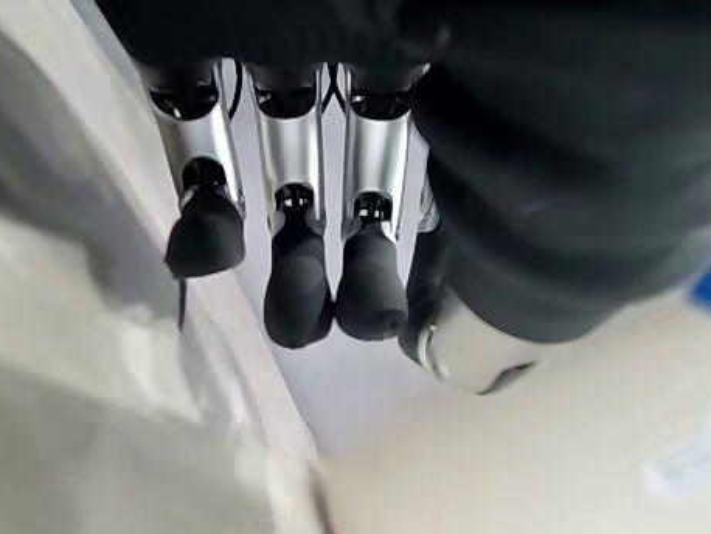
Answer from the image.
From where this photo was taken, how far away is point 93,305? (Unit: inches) 3.6 in
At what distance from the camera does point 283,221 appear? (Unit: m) 0.139 m
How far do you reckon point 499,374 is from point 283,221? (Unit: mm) 72 mm
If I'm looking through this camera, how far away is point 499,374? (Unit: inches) 4.1 in
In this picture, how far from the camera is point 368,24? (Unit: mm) 63 mm
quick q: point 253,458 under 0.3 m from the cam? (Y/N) Y
